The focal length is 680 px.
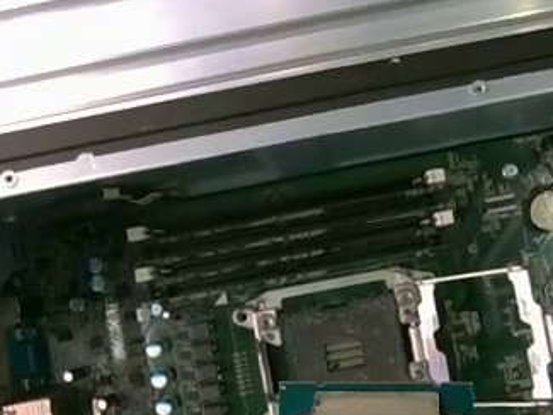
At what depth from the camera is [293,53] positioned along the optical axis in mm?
368

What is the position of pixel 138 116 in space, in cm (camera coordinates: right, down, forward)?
(-3.9, -2.6, 19.8)

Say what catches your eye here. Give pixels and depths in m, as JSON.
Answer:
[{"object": "cpu cover", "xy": [485, 335], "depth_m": 0.327}]

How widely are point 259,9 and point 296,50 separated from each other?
3.1cm

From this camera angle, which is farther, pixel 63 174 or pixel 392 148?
pixel 392 148

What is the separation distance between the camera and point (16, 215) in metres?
0.298

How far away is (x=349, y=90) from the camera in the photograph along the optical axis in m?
0.191

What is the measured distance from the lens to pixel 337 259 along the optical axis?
336 millimetres

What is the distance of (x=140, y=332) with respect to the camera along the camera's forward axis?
0.345 meters

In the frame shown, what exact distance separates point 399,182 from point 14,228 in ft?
0.592

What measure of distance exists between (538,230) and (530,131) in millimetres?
50

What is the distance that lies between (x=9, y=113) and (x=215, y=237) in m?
0.139

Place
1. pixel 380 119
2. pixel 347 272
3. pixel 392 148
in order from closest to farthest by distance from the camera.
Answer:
pixel 380 119 < pixel 392 148 < pixel 347 272

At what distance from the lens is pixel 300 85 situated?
0.193 meters

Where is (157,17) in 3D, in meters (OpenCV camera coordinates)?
(-0.065, -0.104, 0.378)

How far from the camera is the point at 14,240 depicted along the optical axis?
315 mm

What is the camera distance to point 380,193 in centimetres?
33.5

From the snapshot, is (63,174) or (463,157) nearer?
(63,174)
